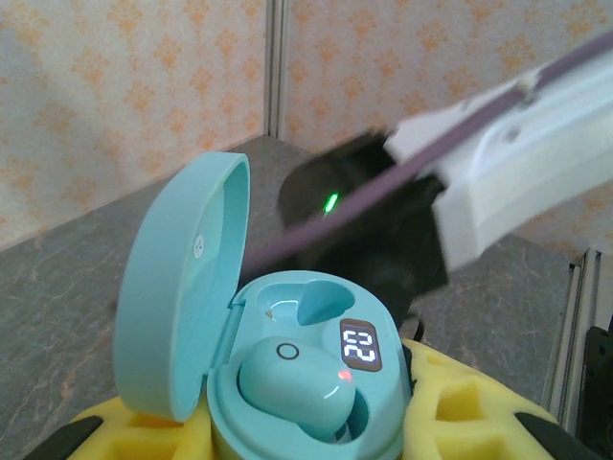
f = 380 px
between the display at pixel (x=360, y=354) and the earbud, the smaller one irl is the display.
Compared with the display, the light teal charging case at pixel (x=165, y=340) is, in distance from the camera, closer.
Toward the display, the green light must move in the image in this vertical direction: down.
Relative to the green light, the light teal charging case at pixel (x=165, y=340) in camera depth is closer.
